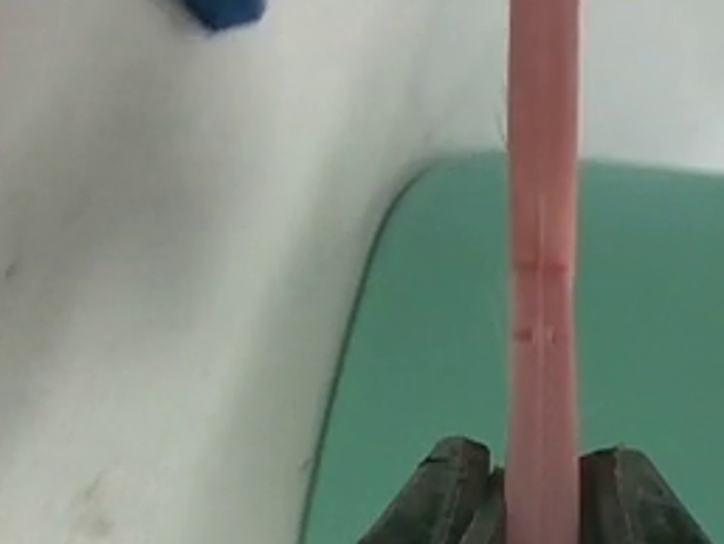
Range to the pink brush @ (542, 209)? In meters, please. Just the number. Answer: 0.164
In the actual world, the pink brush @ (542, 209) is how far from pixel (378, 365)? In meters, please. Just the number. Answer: 0.225
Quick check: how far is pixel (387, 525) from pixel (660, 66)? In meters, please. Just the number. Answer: 0.451
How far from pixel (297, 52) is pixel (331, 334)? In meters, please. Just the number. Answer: 0.089
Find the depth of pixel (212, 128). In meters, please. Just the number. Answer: 0.336
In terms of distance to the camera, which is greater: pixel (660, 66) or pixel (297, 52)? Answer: pixel (660, 66)
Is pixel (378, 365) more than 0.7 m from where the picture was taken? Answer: no
